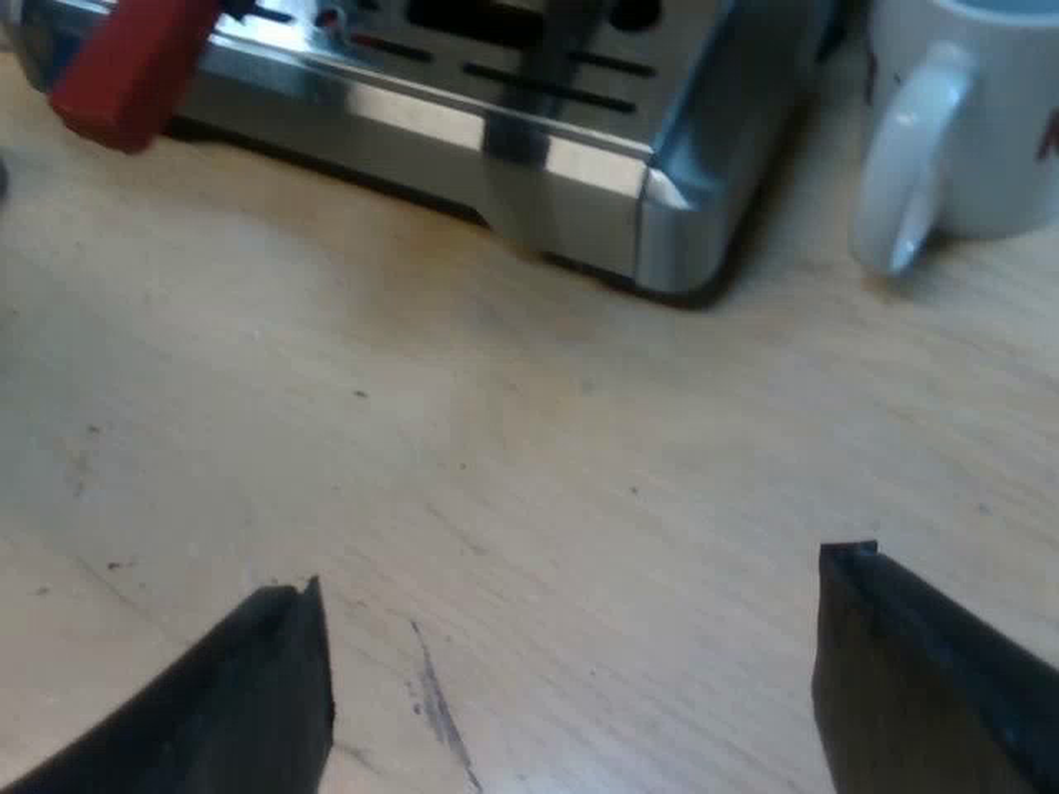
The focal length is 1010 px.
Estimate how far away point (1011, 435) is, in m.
0.327
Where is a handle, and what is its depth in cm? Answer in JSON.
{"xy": [902, 189], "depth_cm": 29.7}
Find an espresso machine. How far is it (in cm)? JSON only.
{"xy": [608, 131], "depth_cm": 33.6}
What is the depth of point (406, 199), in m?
0.415
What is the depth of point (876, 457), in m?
0.332
